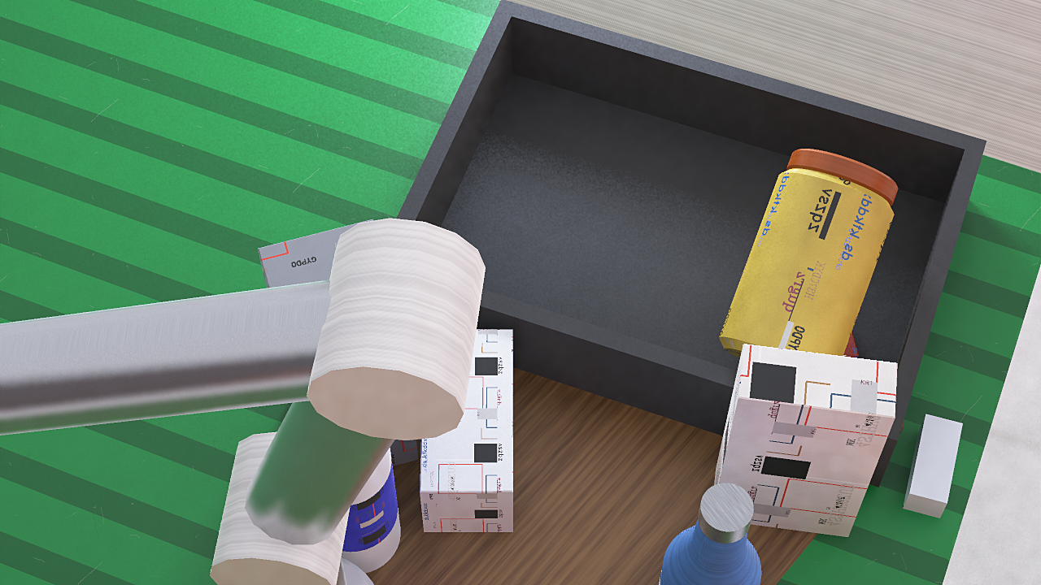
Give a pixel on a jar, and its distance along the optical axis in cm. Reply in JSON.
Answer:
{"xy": [812, 256], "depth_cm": 126.0}

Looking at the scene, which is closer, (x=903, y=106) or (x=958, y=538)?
(x=903, y=106)

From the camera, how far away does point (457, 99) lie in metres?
1.39

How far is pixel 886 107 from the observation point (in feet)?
5.65

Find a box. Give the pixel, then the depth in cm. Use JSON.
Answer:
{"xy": [806, 435], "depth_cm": 117.6}

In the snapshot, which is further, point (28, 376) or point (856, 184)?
point (856, 184)

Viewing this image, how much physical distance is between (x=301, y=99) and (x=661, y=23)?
1.353 feet

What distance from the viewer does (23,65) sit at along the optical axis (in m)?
1.50

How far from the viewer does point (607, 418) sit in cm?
134.5

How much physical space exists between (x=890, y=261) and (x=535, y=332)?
0.29 m

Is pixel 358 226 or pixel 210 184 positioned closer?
pixel 358 226

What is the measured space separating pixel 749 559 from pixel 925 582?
224 mm

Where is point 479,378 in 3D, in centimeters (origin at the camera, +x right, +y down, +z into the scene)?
(-2.8, 5.9, 128.3)

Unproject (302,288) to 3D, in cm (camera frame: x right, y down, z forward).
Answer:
(-10.2, -0.2, 88.0)

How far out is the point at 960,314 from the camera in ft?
4.56

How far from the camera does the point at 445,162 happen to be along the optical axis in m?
1.37

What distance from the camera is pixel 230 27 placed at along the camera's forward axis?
4.995 ft

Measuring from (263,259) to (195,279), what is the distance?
248 millimetres

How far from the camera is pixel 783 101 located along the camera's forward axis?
55.22 inches
